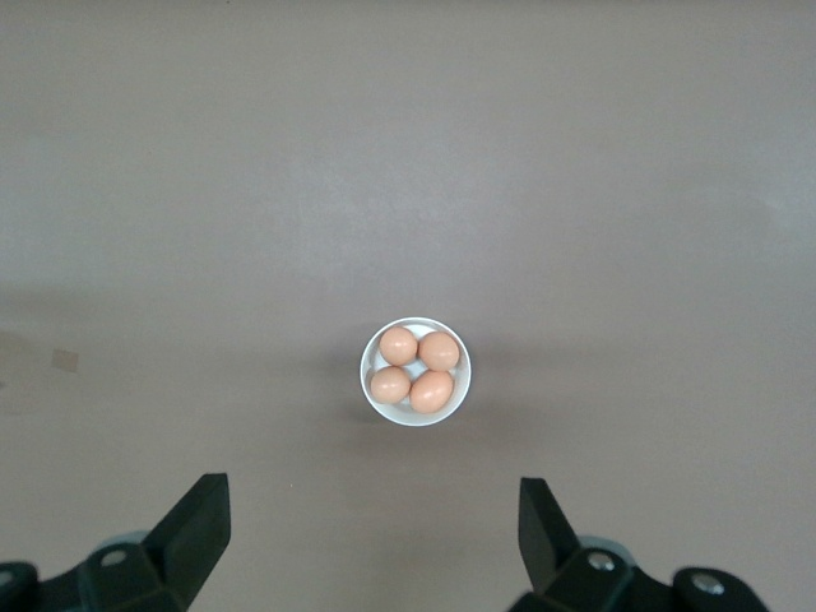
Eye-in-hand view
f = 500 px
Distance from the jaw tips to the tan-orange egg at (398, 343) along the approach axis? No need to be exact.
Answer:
36 cm in the pointing direction.
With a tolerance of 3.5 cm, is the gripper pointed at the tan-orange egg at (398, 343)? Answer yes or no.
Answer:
yes
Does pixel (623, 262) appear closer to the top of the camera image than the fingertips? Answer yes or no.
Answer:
Yes.
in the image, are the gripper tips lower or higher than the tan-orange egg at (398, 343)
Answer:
The gripper tips are lower in the image.
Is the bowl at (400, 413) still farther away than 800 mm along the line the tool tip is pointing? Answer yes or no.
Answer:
no
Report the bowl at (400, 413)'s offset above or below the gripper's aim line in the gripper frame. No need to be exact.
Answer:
It's 10 cm down.
